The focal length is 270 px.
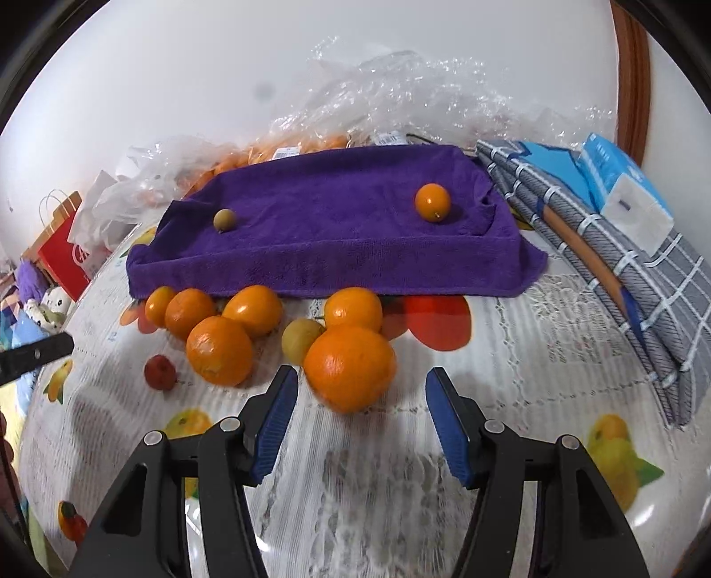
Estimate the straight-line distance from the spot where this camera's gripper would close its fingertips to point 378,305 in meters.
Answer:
0.042

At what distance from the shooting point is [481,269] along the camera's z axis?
6.30 inches

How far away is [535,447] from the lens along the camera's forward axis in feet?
0.209

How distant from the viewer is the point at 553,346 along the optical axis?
0.448 feet

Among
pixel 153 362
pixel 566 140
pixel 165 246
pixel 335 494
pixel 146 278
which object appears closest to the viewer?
pixel 335 494

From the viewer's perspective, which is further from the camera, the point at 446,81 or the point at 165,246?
the point at 446,81

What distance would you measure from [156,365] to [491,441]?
0.190m

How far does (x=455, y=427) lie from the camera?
7.6 centimetres

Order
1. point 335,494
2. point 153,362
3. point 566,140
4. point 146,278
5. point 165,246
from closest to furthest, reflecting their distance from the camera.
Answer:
point 335,494, point 153,362, point 146,278, point 165,246, point 566,140

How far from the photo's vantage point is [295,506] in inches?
3.90

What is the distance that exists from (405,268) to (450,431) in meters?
0.107

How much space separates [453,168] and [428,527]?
0.306 meters

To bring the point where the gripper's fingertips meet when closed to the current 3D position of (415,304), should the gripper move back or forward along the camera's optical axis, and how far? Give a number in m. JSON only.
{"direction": "forward", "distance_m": 0.044}

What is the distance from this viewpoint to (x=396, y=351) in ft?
0.505

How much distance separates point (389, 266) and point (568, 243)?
151 mm

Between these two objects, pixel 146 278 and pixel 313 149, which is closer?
pixel 146 278

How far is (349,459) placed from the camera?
4.55 inches

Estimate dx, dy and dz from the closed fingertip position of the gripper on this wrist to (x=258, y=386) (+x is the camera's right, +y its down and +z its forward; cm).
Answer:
(-6.1, 1.2, 1.8)

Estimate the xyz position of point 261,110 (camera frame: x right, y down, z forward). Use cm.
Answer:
(-18.2, -35.1, 38.8)

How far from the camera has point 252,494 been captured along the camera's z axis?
103 mm

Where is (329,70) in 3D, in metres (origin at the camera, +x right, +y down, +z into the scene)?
(-0.051, -0.385, 0.330)

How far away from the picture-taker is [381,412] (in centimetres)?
13.0

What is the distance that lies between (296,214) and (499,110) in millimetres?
351

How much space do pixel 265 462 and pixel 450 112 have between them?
459 mm

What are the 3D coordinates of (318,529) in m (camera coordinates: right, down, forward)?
(-0.019, 0.102, 0.090)

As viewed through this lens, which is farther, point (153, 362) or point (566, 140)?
point (566, 140)

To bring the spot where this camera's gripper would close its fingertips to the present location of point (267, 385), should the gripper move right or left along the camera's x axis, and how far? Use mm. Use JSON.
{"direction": "left", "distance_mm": 55}
